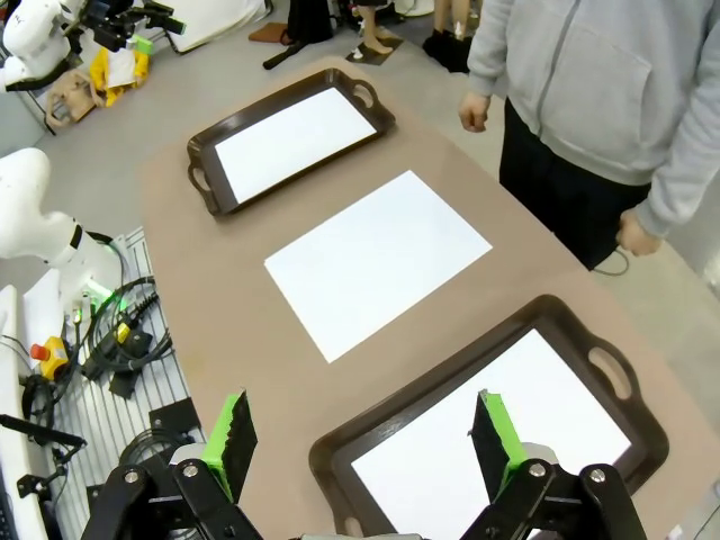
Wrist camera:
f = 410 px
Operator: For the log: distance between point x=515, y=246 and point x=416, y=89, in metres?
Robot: 1.965m
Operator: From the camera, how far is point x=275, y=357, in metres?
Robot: 0.567m
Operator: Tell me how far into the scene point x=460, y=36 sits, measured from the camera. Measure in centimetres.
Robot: 212.9cm
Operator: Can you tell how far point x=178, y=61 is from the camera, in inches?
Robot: 122.5in
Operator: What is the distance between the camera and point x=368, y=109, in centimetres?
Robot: 78.7cm
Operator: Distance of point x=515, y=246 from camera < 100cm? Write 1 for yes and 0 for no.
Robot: 1
